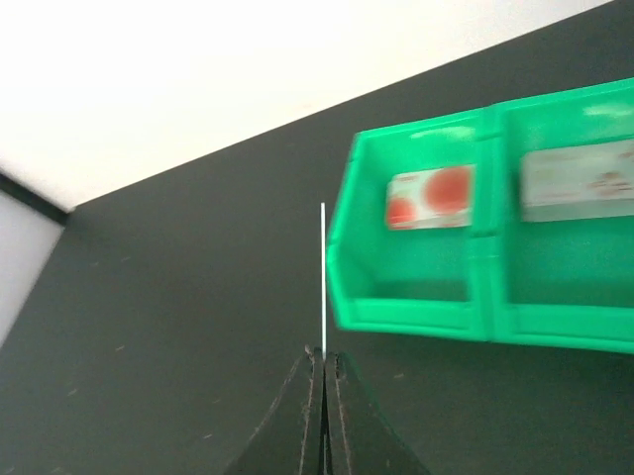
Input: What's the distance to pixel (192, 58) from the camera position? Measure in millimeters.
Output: 546 mm
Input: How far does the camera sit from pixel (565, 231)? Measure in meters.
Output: 0.305 m
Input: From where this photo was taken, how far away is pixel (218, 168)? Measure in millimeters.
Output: 629 mm
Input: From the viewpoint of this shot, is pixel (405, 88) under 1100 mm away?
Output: yes
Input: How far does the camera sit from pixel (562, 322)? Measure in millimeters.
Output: 240 mm
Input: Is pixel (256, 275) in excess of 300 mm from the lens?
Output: yes
